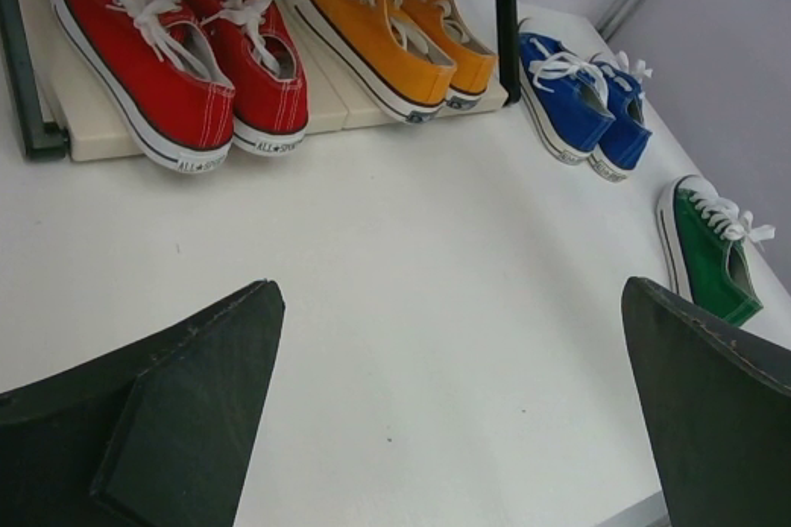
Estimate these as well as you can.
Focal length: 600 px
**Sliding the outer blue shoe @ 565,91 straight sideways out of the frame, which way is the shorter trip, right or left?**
right

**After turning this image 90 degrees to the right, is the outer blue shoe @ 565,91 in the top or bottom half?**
bottom

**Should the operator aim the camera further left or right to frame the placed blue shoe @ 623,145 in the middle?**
right

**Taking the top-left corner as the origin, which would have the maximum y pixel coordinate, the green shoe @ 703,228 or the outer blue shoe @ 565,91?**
the green shoe

